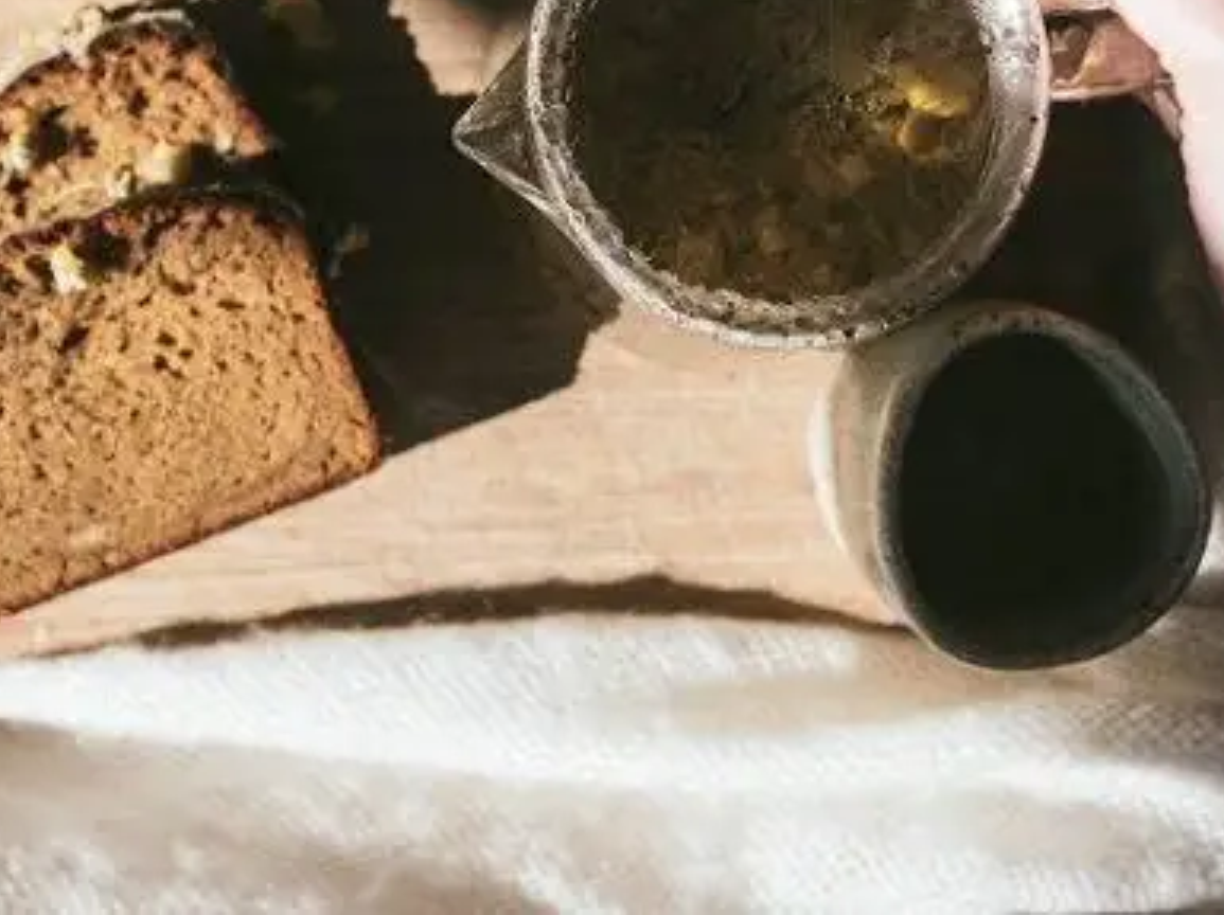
> how far between the slice of bread at [93, 398] and the ceramic cup at [1009, 484]
[A] 0.174 metres
[B] 0.120 metres
A
> How far does the camera sit from the wooden cutting board?
[A] 0.679 metres
[B] 0.425 metres
[C] 1.730 metres
[D] 1.084 metres
A
> the ceramic cup, width
[A] 0.115 metres
[B] 0.075 metres
B
> Along the viewing direction, how far away is the ceramic cup?
[A] 0.991 metres
[B] 0.641 metres
B
